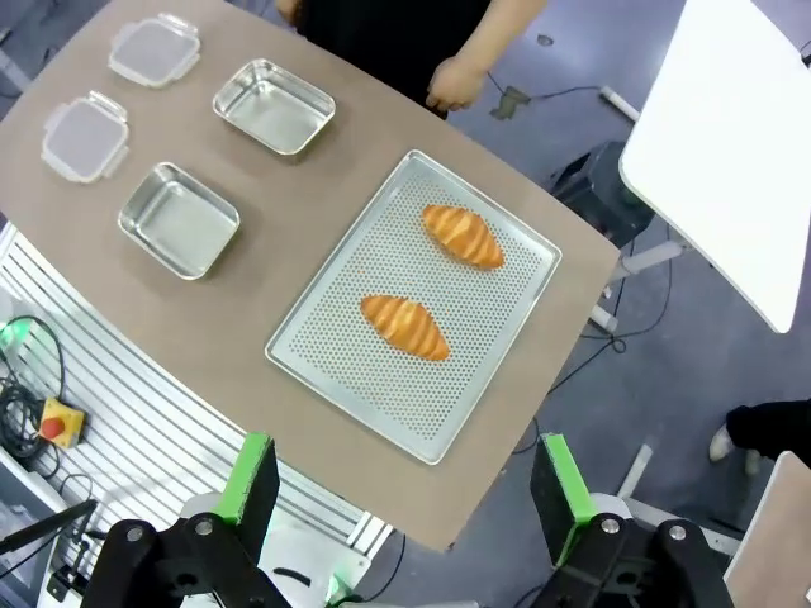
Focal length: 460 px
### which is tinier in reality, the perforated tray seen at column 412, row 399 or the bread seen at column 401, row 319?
The bread

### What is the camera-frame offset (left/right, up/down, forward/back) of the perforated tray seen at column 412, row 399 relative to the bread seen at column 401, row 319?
0.017 meters right, 0.120 meters down and 0.033 meters forward

